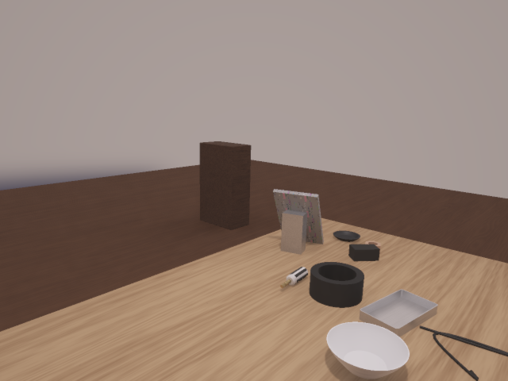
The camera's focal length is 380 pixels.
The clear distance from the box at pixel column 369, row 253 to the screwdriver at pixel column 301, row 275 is 160 mm.
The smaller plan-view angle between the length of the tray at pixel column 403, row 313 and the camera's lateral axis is 38 degrees.
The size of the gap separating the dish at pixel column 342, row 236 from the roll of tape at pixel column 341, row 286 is 260 mm.
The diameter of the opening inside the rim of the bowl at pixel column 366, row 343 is 113 mm.
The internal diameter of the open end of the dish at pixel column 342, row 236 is 68 mm.
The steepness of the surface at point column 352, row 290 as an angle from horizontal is 90 degrees.
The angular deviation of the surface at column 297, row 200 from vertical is 31 degrees.
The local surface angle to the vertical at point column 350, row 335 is 39 degrees.
